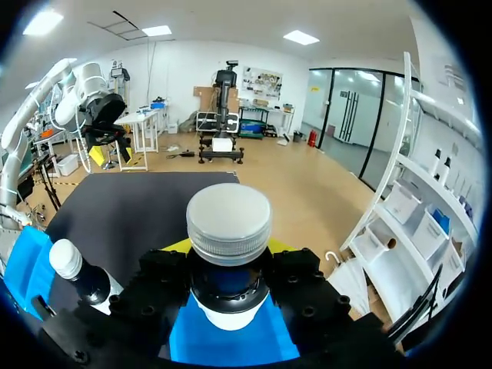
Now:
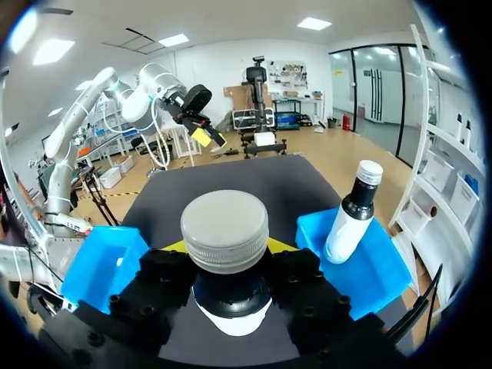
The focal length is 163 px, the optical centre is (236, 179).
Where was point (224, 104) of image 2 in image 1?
[191, 104]
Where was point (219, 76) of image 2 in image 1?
[191, 74]
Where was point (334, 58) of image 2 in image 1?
[314, 74]
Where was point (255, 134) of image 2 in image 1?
[213, 139]
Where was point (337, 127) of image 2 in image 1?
[303, 142]
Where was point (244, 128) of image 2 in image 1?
[206, 131]
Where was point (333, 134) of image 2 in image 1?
[296, 148]
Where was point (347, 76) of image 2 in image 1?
[322, 94]
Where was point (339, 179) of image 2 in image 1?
[293, 195]
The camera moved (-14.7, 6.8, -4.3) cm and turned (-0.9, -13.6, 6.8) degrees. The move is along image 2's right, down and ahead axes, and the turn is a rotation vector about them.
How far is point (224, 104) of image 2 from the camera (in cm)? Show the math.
In image 1: (191, 104)
Lens distortion: too large to triangulate
Estimated depth: about 386.0 cm
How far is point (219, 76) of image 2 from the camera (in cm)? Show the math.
In image 1: (191, 74)
Lens distortion: too large to triangulate
Estimated depth: about 348.4 cm
